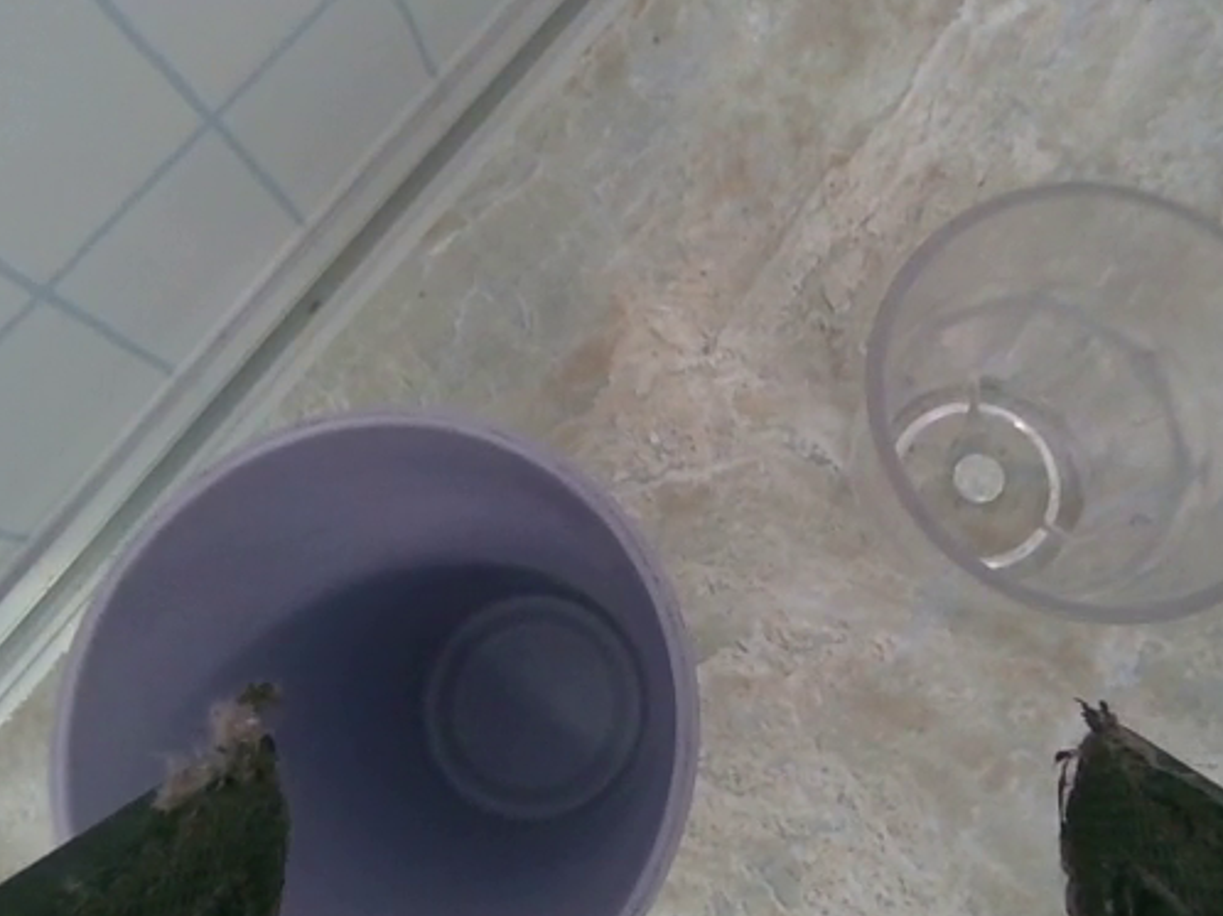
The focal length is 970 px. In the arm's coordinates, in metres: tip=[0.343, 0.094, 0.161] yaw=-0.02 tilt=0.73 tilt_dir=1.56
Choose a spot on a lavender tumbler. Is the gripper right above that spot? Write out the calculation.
Lavender tumbler: pixel (376, 718)
Spot straight below the gripper: (680, 761)
Error right in the image ≈ -0.071 m
Error up in the image ≈ 0.003 m
Image right, in the arm's axes = (cos(yaw), sin(yaw)) = (cos(-0.02), sin(-0.02)) = (1.000, -0.020)
Image up, in the arm's axes = (-sin(yaw), cos(yaw)) = (0.020, 1.000)
Move = error right × image right + error up × image up = -0.071 × (1.000, -0.020) + 0.003 × (0.020, 1.000) = (-0.071, 0.004) m
Goal = tip + move = (0.343, 0.094) + (-0.071, 0.004) = (0.272, 0.098) m
Length of the move = √((-0.071)² + 0.004²) = 0.071 m
Lined up (within 0.02 m)? 0.071 ≥ 0.02, so no
